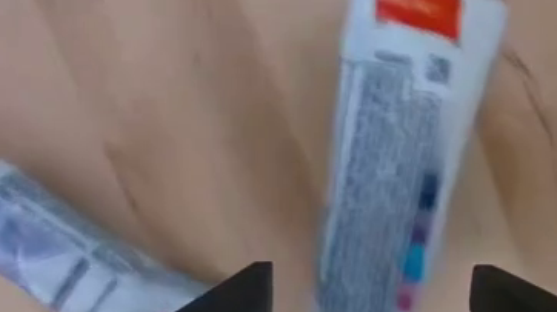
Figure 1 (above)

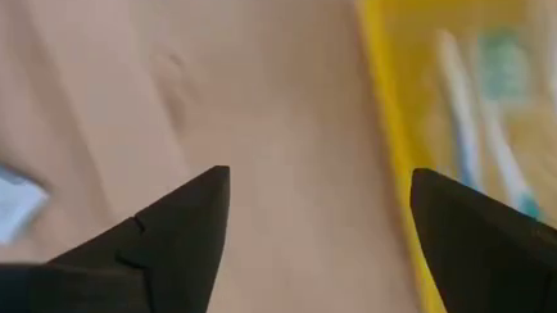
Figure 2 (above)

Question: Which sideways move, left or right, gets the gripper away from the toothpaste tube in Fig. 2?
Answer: Right

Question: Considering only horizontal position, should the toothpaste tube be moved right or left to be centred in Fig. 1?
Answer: Left

